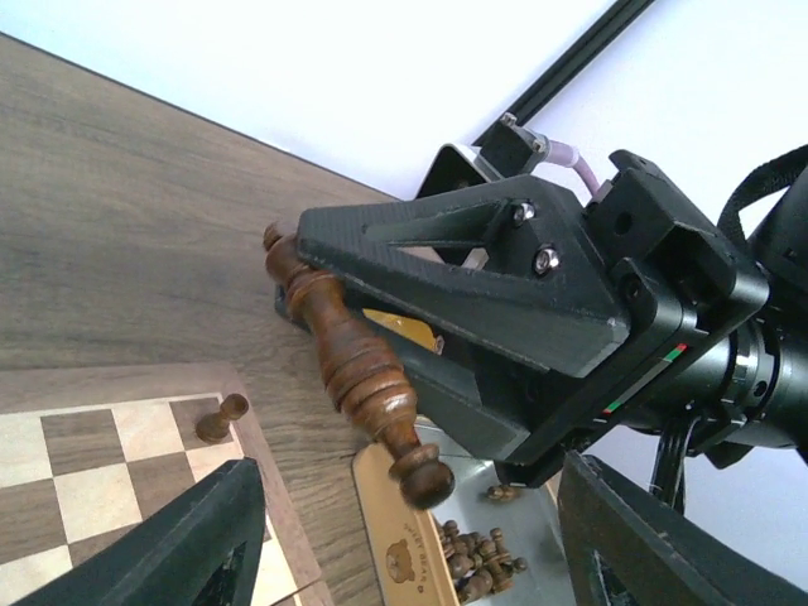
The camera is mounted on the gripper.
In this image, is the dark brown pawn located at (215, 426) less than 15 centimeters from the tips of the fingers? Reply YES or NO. NO.
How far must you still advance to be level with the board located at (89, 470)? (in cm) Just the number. 10.0
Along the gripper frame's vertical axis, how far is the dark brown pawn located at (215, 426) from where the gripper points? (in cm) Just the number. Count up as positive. -10.2
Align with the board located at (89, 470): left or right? left
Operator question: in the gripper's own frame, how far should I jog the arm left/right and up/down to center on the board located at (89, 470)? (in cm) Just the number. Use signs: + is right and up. -14.7, -9.0
